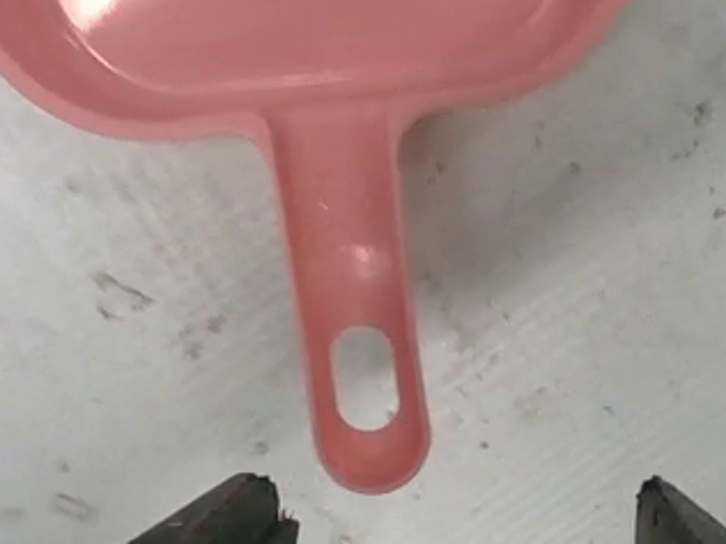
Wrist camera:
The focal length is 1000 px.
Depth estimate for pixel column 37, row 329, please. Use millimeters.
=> It's about 257 mm away.
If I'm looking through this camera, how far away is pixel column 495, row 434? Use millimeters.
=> It's 261 mm away.
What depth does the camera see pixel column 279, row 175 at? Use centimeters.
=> The camera is 22.1 cm from pixel column 279, row 175.
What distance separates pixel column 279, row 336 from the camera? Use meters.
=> 0.257 m or so.
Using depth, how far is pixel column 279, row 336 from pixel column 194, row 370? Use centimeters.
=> I'd say 2.4 cm.
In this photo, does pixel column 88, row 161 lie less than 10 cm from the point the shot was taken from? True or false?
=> false
